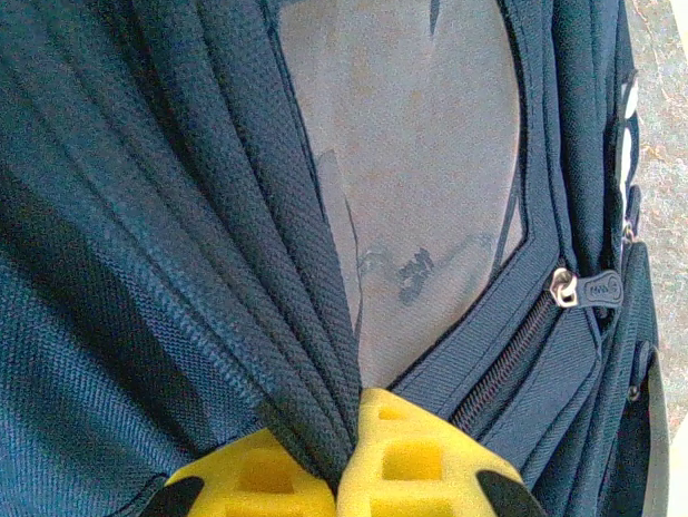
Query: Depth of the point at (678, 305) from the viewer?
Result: 47.5 centimetres
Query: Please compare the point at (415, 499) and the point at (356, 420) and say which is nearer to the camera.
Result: the point at (415, 499)
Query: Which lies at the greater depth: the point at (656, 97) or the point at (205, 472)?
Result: the point at (656, 97)
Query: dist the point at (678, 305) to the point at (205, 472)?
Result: 56.1 centimetres
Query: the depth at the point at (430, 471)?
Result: 7.0 centimetres
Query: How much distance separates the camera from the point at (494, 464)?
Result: 6.5 centimetres
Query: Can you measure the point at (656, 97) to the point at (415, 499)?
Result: 43.9 centimetres
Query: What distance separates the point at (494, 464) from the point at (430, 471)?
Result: 1.1 centimetres
